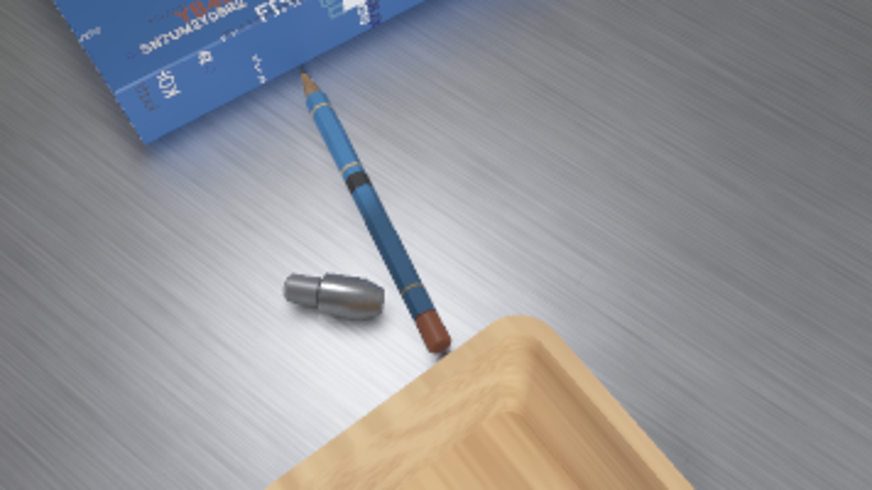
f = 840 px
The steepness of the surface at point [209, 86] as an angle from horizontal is 90°.
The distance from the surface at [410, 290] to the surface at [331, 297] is 2.8 cm.
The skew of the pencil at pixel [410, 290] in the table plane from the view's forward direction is 21°.
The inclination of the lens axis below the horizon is 62°.
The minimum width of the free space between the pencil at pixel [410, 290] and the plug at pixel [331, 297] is 0.5 cm.
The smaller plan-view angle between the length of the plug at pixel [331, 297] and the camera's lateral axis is 11°.
